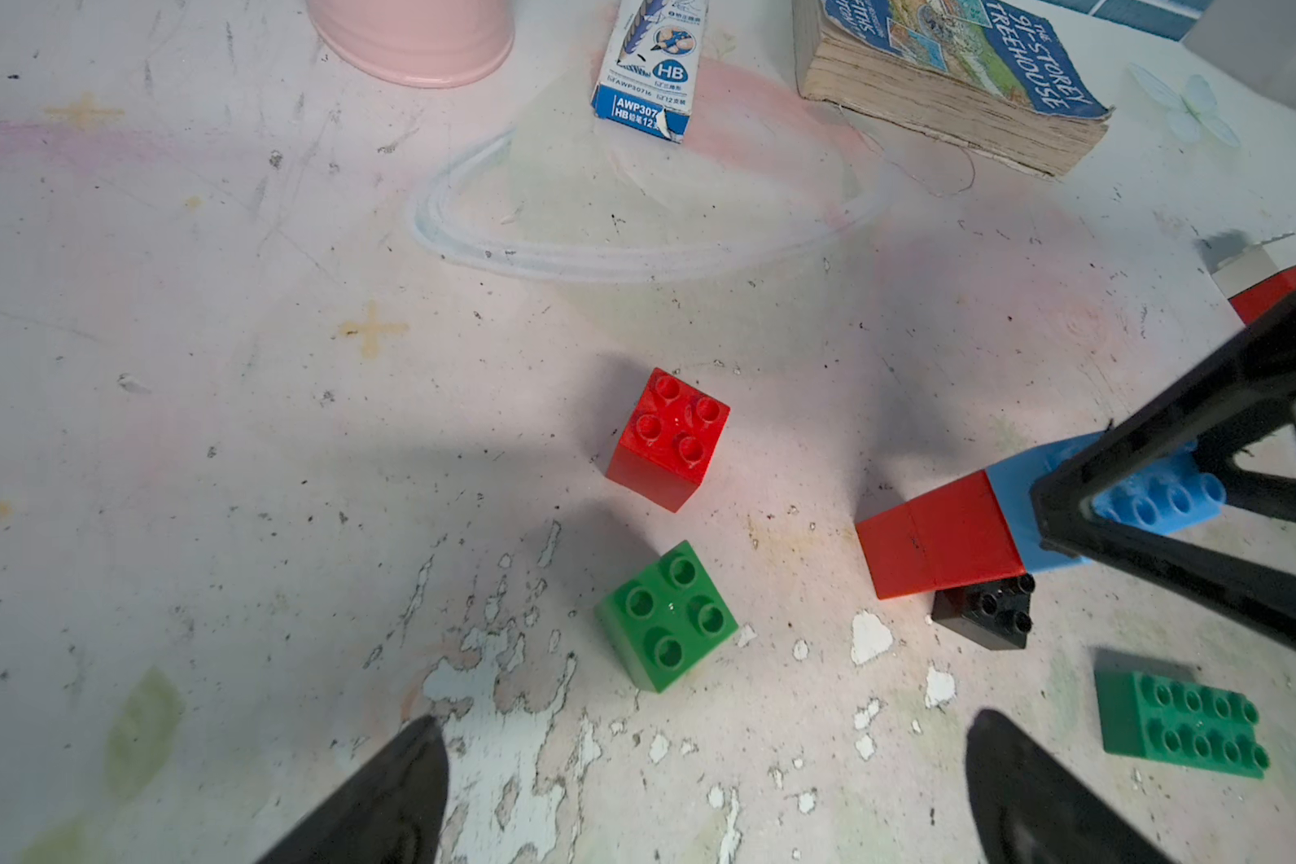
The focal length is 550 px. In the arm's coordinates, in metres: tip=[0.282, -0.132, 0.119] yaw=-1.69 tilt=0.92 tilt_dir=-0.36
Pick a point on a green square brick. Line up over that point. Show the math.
Green square brick: pixel (667, 617)
Spot straight below the gripper: (609, 694)
Gap right in the picture ≈ 0.011 m
Gap up in the picture ≈ 0.021 m
Picture right, in the arm's axes = (cos(yaw), sin(yaw)) = (cos(-1.69), sin(-1.69)) = (-0.119, -0.993)
Picture up, in the arm's axes = (-sin(yaw), cos(yaw)) = (0.993, -0.119)
Move = gap right * picture right + gap up * picture up = 0.011 * (-0.119, -0.993) + 0.021 * (0.993, -0.119) = (0.020, -0.013) m
New position = tip + move = (0.282, -0.132) + (0.020, -0.013) = (0.302, -0.145) m
Distance to move = sqrt(0.020^2 + (-0.013)^2) = 0.024 m
Lined up already (within 0.02 m)? 0.024 >= 0.02, so no
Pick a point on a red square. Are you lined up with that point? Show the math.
Red square: pixel (667, 445)
Spot straight below the gripper: (609, 694)
Gap right in the picture ≈ 0.008 m
Gap up in the picture ≈ 0.075 m
Picture right, in the arm's axes = (cos(yaw), sin(yaw)) = (cos(-1.69), sin(-1.69)) = (-0.119, -0.993)
Picture up, in the arm's axes = (-sin(yaw), cos(yaw)) = (0.993, -0.119)
Move = gap right * picture right + gap up * picture up = 0.008 * (-0.119, -0.993) + 0.075 * (0.993, -0.119) = (0.074, -0.017) m
New position = tip + move = (0.282, -0.132) + (0.074, -0.017) = (0.356, -0.149) m
Distance to move = sqrt(0.074^2 + (-0.017)^2) = 0.076 m
Lined up (within 0.02 m)? 0.076 >= 0.02, so no
